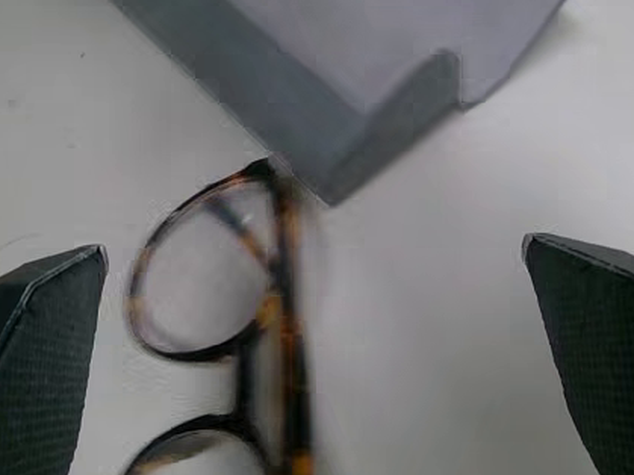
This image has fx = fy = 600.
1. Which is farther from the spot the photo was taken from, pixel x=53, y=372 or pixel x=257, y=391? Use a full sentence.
In terms of distance to the camera, between pixel x=53, y=372 and pixel x=257, y=391 the larger belongs to pixel x=257, y=391.
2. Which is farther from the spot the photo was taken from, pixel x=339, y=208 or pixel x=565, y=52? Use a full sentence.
In terms of distance to the camera, between pixel x=339, y=208 and pixel x=565, y=52 the larger belongs to pixel x=565, y=52.
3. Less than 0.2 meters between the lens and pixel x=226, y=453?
yes
